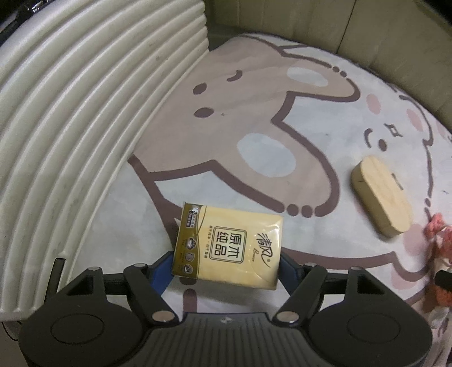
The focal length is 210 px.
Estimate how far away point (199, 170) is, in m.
0.210
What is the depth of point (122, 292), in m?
0.092
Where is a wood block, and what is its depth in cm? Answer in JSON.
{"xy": [388, 207], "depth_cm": 16.7}
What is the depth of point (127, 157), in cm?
23.0
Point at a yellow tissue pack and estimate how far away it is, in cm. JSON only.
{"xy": [231, 246], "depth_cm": 13.4}
